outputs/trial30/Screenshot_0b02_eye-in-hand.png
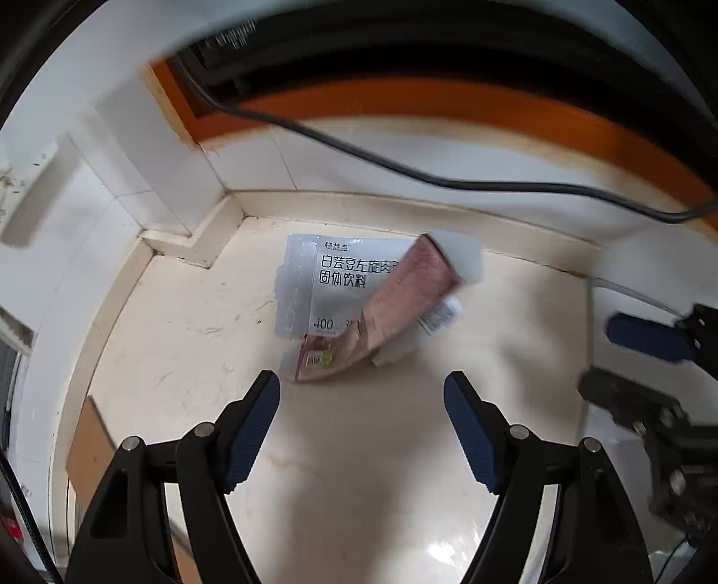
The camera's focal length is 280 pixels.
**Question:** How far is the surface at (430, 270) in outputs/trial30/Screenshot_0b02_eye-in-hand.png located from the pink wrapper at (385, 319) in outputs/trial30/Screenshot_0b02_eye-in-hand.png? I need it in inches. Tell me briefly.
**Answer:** I get 1.7 inches.

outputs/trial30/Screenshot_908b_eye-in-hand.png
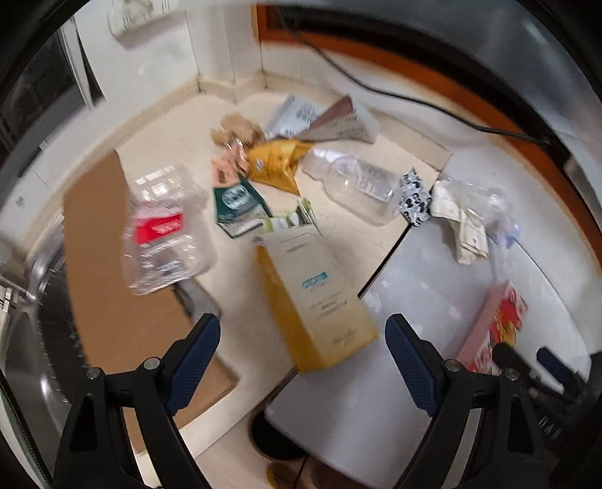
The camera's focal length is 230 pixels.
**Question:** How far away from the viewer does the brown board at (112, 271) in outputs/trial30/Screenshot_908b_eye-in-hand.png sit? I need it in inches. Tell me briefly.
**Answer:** I'd estimate 8.2 inches.

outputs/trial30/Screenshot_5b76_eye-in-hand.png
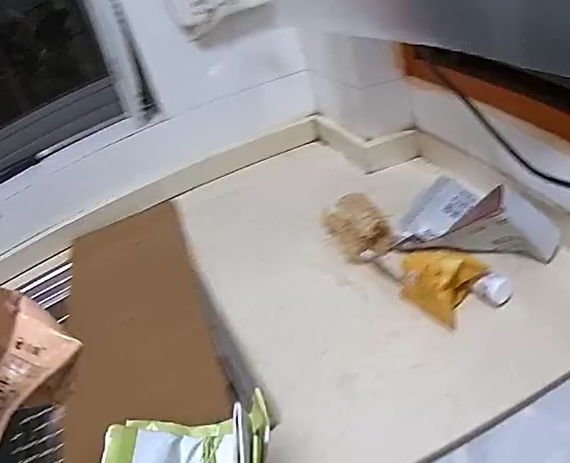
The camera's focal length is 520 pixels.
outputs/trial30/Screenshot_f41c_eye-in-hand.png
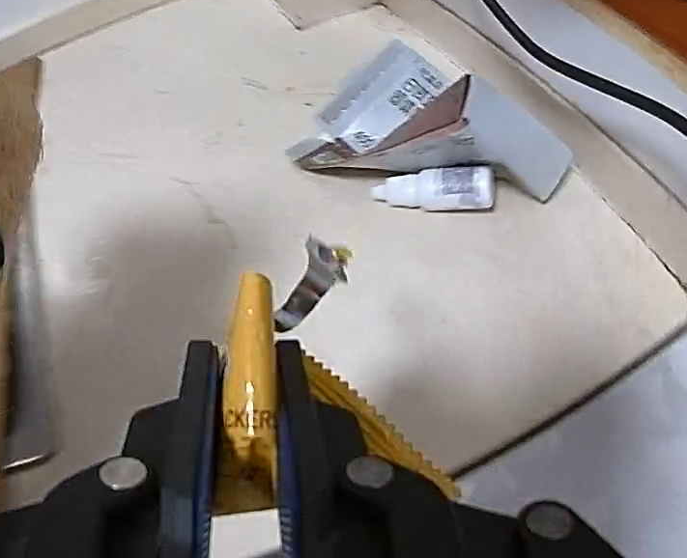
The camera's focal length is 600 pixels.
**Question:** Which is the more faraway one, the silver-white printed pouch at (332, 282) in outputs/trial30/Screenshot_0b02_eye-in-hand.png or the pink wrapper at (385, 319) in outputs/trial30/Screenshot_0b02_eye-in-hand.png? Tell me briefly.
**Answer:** That's the silver-white printed pouch.

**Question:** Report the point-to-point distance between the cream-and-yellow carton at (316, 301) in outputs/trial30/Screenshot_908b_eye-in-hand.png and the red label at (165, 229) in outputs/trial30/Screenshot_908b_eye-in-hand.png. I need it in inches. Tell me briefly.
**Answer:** About 6.6 inches.

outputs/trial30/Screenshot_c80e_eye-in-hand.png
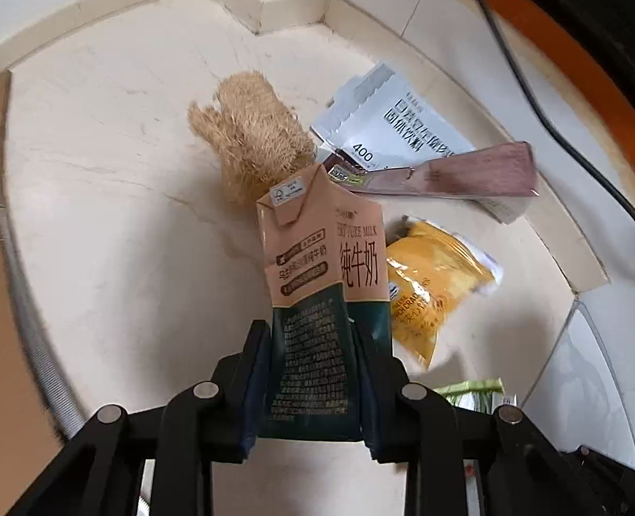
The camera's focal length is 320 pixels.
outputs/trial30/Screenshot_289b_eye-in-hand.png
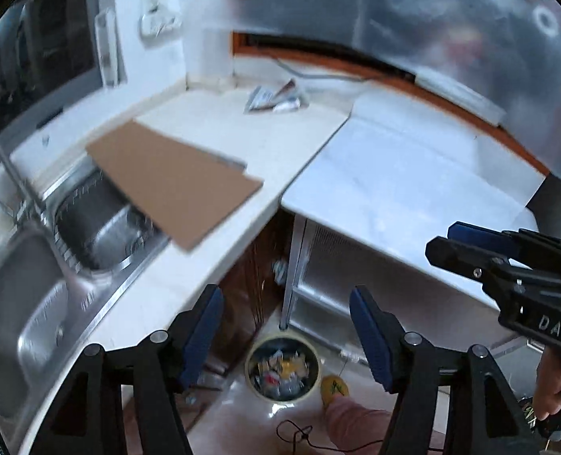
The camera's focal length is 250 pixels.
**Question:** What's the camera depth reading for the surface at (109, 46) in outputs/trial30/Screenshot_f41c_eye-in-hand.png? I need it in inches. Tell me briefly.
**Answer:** Around 19.8 inches.

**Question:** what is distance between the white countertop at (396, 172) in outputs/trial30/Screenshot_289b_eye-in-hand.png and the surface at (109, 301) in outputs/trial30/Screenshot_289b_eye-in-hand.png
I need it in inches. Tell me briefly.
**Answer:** Close to 20.7 inches.

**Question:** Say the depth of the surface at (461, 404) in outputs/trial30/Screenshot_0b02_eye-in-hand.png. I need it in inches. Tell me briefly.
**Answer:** Approximately 3.6 inches.

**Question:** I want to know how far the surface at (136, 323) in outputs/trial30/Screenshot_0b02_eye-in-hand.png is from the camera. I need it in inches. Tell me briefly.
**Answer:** 10.2 inches, roughly.

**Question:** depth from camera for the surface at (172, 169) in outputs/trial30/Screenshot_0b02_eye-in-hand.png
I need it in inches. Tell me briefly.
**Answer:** Depth: 7.6 inches.

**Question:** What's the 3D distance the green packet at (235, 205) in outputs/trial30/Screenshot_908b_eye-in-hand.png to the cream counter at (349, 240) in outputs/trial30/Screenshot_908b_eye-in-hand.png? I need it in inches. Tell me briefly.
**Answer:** About 4.7 inches, straight-line.

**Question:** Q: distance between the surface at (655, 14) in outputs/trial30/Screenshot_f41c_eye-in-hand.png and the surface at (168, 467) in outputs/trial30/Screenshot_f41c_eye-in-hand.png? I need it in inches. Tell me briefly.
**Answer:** roughly 10.6 inches

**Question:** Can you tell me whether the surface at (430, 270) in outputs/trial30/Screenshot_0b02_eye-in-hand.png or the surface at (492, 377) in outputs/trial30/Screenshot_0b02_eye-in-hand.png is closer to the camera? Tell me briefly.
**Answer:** The closer one is the surface at (430, 270) in outputs/trial30/Screenshot_0b02_eye-in-hand.png.

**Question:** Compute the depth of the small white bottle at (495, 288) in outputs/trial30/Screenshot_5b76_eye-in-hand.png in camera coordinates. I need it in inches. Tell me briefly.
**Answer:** 16.1 inches, roughly.

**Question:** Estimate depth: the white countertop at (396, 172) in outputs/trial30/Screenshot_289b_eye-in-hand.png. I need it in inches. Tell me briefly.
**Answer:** About 17.2 inches.

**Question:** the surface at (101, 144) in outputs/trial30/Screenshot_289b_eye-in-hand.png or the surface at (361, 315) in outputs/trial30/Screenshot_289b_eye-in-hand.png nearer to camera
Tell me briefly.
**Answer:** The surface at (361, 315) in outputs/trial30/Screenshot_289b_eye-in-hand.png, it seems.

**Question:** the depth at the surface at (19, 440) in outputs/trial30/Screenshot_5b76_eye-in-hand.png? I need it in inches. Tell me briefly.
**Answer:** 16.6 inches or so.

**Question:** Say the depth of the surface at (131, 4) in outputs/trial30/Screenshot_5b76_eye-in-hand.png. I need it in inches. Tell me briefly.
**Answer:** Looks like 23.7 inches.

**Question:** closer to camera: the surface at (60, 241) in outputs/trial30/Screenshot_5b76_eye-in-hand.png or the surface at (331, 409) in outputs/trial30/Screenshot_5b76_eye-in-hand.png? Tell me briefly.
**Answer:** The surface at (331, 409) in outputs/trial30/Screenshot_5b76_eye-in-hand.png, I think.

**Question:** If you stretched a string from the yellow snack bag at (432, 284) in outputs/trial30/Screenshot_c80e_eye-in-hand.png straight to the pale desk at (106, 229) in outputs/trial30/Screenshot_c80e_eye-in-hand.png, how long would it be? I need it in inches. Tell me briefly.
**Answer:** About 6.9 inches, straight-line.

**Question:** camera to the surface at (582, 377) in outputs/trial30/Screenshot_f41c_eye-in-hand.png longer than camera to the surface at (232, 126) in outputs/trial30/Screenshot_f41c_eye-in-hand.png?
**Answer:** No

